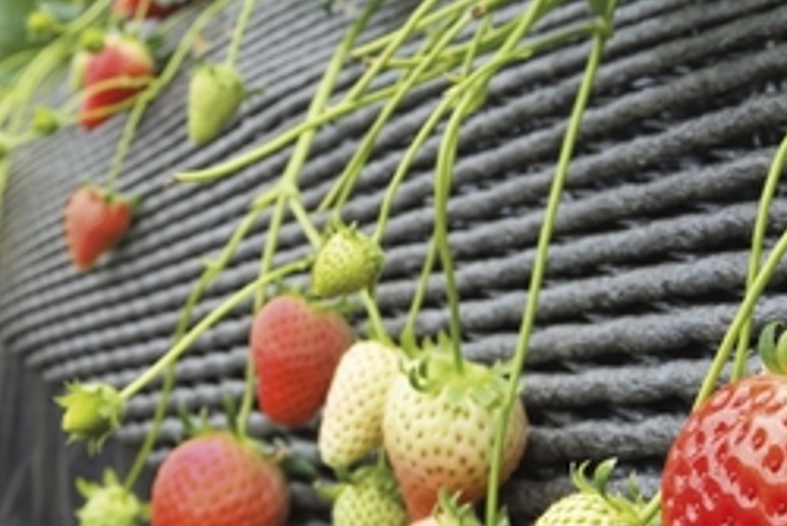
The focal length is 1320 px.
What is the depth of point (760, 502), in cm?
15.0
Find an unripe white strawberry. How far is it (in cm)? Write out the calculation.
Location: (451, 429)
Edges: (420, 518), (470, 363)
Size in pixels = sqrt((470 - 420)^2 + (518 - 363)^2) = 163 px
Actual size ≈ 2.6 cm
Depth = focal length * actual size / size in pixels = 1320 * 2.6 / 163 = 21.1 cm
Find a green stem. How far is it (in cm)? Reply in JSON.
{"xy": [543, 244], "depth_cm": 20.1}
